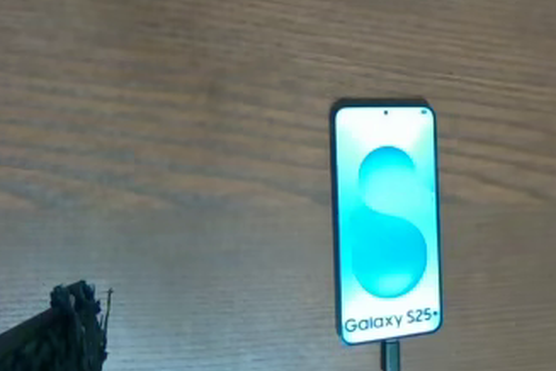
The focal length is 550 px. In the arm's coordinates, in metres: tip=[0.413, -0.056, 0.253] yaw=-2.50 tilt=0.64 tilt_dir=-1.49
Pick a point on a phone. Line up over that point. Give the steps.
Phone: pixel (388, 256)
Spot straight below the gripper: (194, 229)
Gap right in the picture ≈ 0.126 m
Gap up in the picture ≈ -0.019 m
Picture right, in the arm's axes = (cos(yaw), sin(yaw)) = (cos(-2.50), sin(-2.50)) = (-0.801, -0.598)
Picture up, in the arm's axes = (-sin(yaw), cos(yaw)) = (0.598, -0.801)
Move = gap right × picture right + gap up × picture up = 0.126 × (-0.801, -0.598) + (-0.019) × (0.598, -0.801) = (-0.112, -0.060) m
Goal = tip + move = (0.413, -0.056) + (-0.112, -0.060) = (0.301, -0.116) m
Length of the move = √((-0.112)² + (-0.060)²) = 0.127 m
Lined up before the move (within 0.02 m)? 0.127 ≥ 0.02, so no
